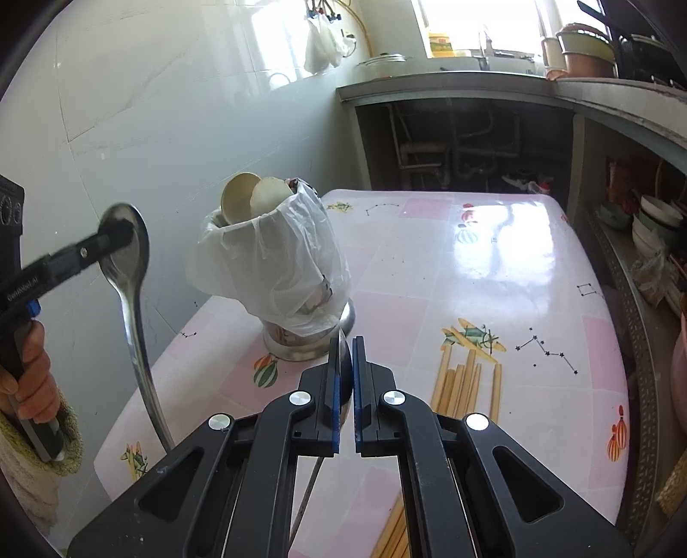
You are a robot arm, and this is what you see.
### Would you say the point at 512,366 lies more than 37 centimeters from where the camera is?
No

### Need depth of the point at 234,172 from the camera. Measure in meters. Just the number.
0.654

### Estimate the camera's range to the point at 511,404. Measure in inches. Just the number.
7.2

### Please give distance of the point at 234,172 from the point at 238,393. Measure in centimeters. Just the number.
62.4

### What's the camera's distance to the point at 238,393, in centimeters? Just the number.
25.8

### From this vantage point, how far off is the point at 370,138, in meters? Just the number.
1.217

